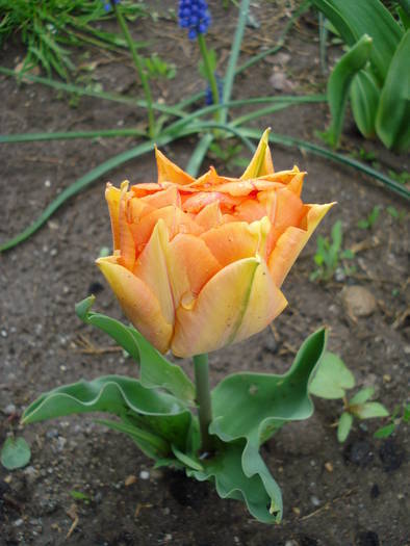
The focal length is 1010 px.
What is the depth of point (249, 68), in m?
0.639
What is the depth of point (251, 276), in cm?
31.9
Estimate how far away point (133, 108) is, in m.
0.621
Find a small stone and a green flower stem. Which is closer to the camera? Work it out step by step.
Small stone: at (358, 301), depth ≈ 51.5 cm
Green flower stem: at (137, 70), depth ≈ 60.7 cm
Depths: 51.5 < 60.7
Closer: small stone
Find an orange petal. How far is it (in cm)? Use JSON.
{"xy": [228, 309], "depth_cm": 32.7}
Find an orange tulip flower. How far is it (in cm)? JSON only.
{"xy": [207, 252], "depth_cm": 31.8}
